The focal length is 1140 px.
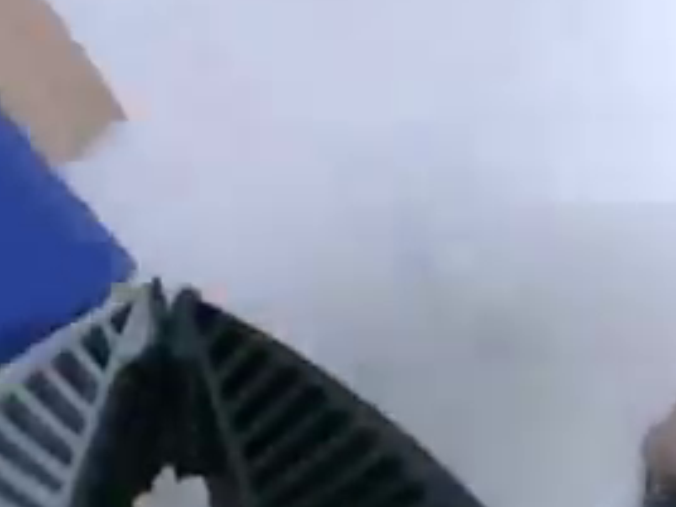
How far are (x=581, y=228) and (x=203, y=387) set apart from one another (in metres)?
0.05

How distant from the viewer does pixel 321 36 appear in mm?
128

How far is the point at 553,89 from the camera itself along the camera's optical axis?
0.442 feet

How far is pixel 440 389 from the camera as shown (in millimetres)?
138

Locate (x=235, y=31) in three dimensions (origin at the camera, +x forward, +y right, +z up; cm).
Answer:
(12.6, -1.1, 2.5)

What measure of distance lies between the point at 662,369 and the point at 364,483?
0.194 feet

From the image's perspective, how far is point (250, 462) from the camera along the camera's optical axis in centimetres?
9.9

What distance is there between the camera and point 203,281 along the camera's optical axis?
12.9cm

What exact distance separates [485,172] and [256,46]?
0.101ft

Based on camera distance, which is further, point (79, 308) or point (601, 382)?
point (601, 382)

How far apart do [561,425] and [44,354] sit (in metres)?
0.07

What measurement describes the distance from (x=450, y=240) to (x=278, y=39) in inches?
1.22

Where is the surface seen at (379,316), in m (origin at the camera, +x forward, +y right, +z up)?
(0.135, 0.005, -0.007)

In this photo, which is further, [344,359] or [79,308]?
[344,359]

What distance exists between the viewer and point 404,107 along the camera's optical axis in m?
0.13

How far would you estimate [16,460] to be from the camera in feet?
0.31

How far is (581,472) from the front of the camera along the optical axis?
14.3 centimetres

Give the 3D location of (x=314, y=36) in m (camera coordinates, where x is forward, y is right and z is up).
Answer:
(0.128, -0.003, 0.024)

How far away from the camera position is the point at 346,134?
13.0cm
